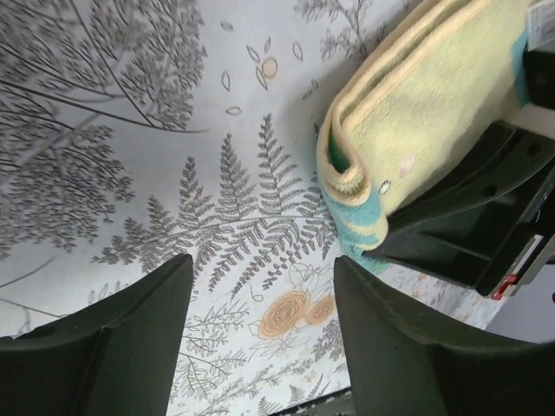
Q1. Quick one: lateral offset from the jaws to the white tag?
(A) 0.174m to the right
(B) 0.174m to the left
A1. (A) 0.174m to the right

Q2. The towel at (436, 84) is to the right of the end effector, true?
(A) Yes
(B) No
A2. (A) Yes

Q3. please estimate depth for the white tag
(A) 0.222m
(B) 1.814m
(C) 0.900m
(D) 0.447m
A3. (A) 0.222m

Q4. How far ahead of the fingertips is the towel, measured along the gripper's pointing direction?
(A) 0.090m
(B) 0.020m
(C) 0.042m
A4. (A) 0.090m

